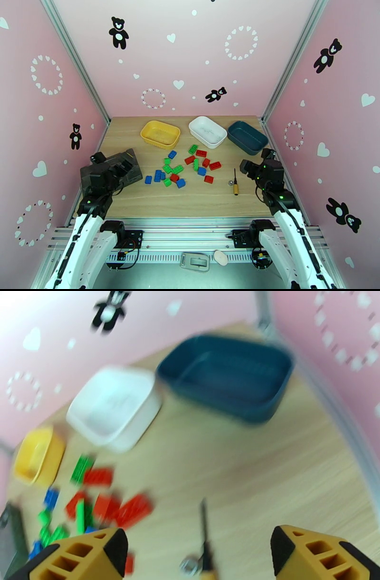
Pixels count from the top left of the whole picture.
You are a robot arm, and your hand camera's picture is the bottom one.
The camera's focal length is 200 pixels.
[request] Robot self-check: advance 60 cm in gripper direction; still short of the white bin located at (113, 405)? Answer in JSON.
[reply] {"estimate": false}
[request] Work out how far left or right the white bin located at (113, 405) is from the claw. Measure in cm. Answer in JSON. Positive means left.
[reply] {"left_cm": 20.7}
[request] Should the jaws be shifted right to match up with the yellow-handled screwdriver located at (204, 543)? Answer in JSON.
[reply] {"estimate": true}
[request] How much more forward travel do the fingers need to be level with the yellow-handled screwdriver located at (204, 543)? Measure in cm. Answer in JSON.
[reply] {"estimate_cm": 10.0}
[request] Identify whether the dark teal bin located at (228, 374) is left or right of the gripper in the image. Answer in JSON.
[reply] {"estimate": "right"}
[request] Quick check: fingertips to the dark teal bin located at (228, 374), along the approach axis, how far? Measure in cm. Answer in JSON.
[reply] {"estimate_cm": 35.4}
